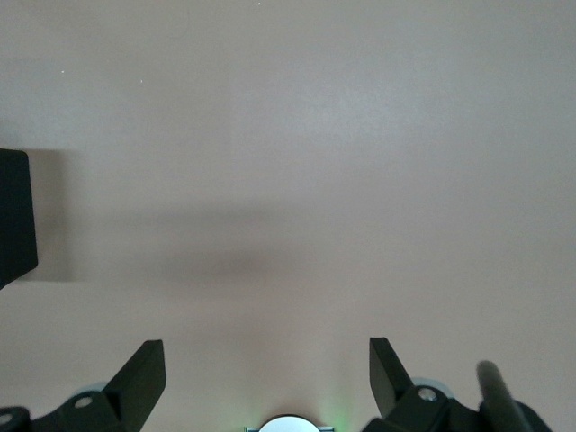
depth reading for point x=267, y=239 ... 65.7cm
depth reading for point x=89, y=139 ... 62.5cm
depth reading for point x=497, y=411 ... 9.8cm
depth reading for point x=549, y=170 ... 62.5cm
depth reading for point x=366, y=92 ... 60.3cm
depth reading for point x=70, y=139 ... 62.6cm
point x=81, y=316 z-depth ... 69.3cm
